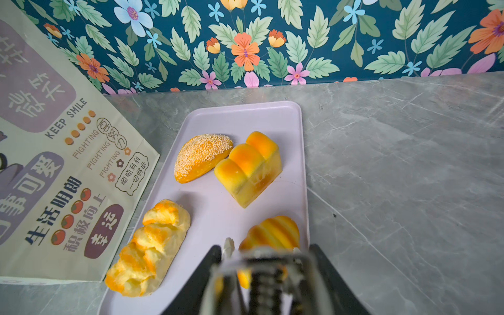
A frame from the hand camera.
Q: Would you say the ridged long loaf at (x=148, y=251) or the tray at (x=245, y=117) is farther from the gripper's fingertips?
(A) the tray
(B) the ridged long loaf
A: A
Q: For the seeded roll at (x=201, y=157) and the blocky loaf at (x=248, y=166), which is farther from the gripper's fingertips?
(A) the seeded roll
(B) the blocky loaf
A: A
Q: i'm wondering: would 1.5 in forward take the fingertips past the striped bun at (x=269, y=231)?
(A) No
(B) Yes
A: A
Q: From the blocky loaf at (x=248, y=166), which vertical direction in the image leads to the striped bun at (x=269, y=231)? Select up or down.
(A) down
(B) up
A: A
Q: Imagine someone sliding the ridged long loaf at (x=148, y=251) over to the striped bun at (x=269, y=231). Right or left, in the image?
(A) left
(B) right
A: B
